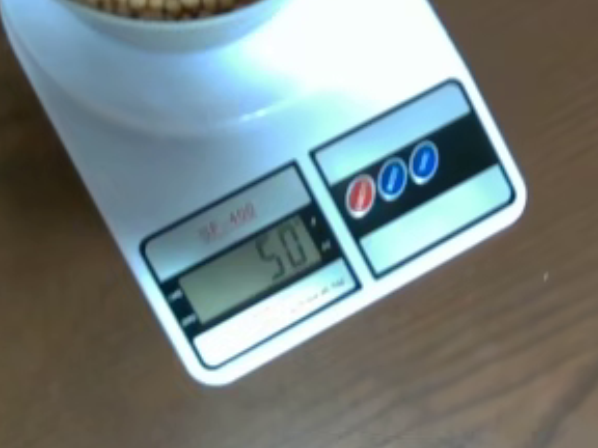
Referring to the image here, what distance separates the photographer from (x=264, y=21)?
0.237 m

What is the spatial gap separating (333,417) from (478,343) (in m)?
0.067

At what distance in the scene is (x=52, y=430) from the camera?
25.1cm

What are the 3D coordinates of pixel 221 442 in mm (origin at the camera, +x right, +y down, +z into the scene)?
(-30, 86, 257)

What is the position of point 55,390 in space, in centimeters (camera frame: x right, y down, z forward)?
(-9.4, 6.5, 25.3)

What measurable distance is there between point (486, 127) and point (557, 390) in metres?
0.111

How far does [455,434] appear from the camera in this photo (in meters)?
0.268

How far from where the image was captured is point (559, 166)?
294 mm

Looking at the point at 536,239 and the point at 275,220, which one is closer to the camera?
the point at 275,220

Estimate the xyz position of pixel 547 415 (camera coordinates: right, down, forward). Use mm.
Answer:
(101, 79, 273)

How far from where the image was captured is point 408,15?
274 mm

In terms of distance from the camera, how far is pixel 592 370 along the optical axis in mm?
279

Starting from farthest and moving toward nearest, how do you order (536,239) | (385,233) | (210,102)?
(536,239)
(385,233)
(210,102)

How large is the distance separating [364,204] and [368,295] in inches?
1.38

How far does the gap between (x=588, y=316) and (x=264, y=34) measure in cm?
17.5

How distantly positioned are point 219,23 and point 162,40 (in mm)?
23

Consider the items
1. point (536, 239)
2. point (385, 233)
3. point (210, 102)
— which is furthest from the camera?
point (536, 239)

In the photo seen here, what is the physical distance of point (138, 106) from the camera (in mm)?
241

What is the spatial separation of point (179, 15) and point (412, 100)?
95mm

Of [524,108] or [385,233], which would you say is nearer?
[385,233]

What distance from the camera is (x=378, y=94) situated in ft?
0.877

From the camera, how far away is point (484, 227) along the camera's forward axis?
0.270m

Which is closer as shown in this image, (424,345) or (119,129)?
(119,129)
